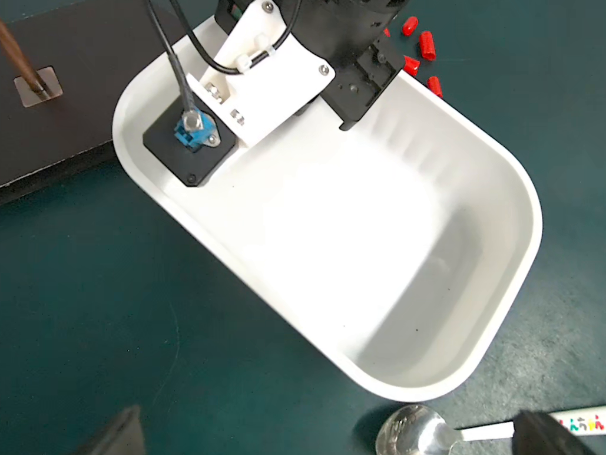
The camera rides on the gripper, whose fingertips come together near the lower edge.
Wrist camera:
<question>What is the Euclidean distance from the gripper fingertips to the spoon at (417, 438)? In cm, please.</question>
<answer>My estimate: 15 cm.</answer>
